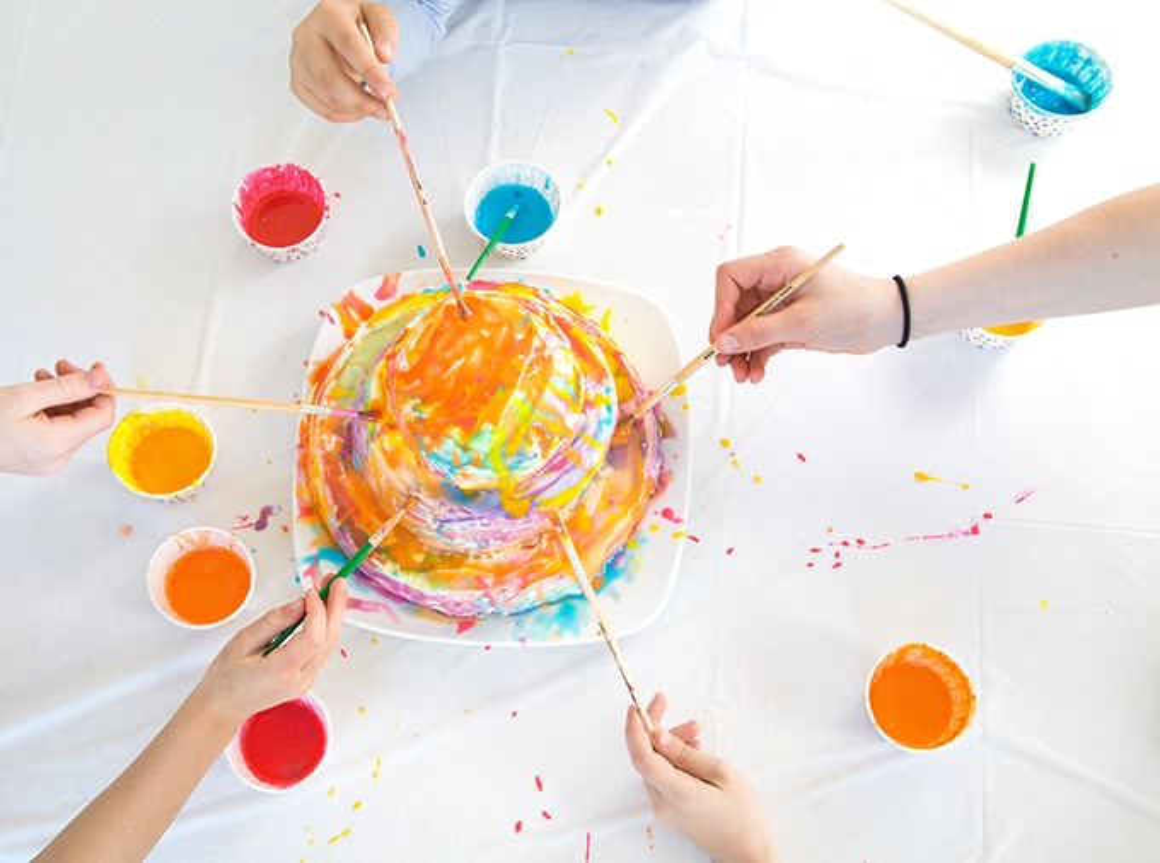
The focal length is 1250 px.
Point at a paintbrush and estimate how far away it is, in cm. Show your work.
Position in the image: (420, 191)
Edges: (362, 21), (464, 314)
Size in the image = √((464 − 362)² + (314 − 21)²) = 310 px
Physical size ≈ 18.1 cm
Distance from the camera = focal length × physical size / size in the image = 1250 × 18.1 / 310 = 73.0 cm
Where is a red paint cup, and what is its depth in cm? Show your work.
Position in the image: (282, 744)
Edges: (237, 776), (326, 713)
Size in the image = √((326 − 237)² + (776 − 713)²) = 109 px
Physical size ≈ 7.1 cm
Distance from the camera = focal length × physical size / size in the image = 1250 × 7.1 / 109 = 81.4 cm
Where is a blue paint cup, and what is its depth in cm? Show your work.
Position in the image: (1046, 101)
Edges: (1019, 123), (1097, 53)
Size in the image = √((1097 − 1019)² + (123 − 53)²) = 105 px
Physical size ≈ 7.9 cm
Distance from the camera = focal length × physical size / size in the image = 1250 × 7.9 / 105 = 94.0 cm
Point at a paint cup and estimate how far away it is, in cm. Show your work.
Position in the image: (920, 698)
Edges: (879, 660), (961, 734)
Size in the image = √((961 − 879)² + (734 − 660)²) = 110 px
Physical size ≈ 7.3 cm
Distance from the camera = focal length × physical size / size in the image = 1250 × 7.3 / 110 = 83.0 cm
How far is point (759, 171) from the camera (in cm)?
95.8
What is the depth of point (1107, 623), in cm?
85.0
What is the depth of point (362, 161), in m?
0.95
